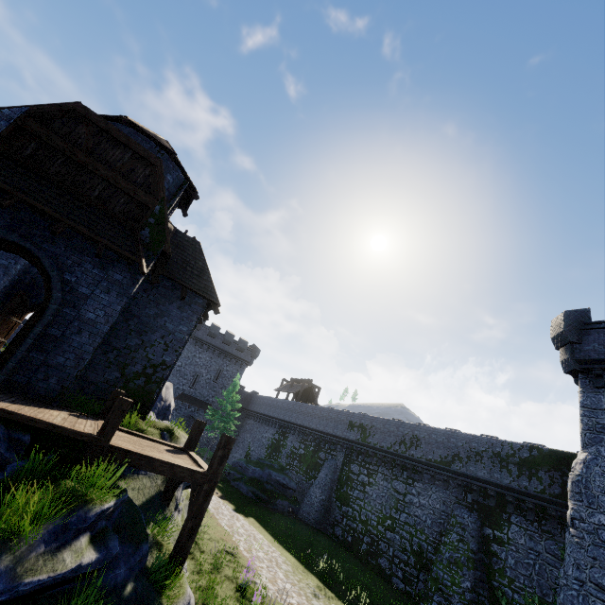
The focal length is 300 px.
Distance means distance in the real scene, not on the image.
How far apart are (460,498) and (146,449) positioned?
66.3 ft

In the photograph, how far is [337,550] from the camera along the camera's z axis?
22.0 metres

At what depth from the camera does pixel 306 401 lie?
147ft

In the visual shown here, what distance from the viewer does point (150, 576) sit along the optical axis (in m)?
6.76

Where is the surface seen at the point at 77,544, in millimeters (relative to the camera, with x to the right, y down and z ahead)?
(-3977, 4277, 5336)

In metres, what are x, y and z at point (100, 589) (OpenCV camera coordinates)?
(-3.84, 5.46, 5.76)

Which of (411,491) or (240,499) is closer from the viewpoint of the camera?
(411,491)

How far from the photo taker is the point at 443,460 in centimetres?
2111

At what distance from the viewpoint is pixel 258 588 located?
1133 centimetres

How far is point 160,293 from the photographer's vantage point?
537 inches

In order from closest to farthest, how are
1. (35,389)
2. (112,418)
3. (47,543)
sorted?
1. (47,543)
2. (112,418)
3. (35,389)

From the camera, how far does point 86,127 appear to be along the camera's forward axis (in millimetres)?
10516

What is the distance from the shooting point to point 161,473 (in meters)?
7.64

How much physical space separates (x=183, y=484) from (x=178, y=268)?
9021 mm

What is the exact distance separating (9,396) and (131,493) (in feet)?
14.3

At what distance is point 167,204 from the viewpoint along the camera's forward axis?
1578 centimetres

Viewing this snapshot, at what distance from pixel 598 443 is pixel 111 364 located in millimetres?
21479

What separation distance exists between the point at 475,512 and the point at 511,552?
241 centimetres

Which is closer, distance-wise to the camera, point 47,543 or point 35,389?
point 47,543

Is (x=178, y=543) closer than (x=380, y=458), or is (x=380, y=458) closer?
(x=178, y=543)

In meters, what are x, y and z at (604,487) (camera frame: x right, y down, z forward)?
(12.51, 7.66, 12.53)

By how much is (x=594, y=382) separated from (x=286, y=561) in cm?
1821

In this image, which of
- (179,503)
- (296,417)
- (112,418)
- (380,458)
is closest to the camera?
(112,418)
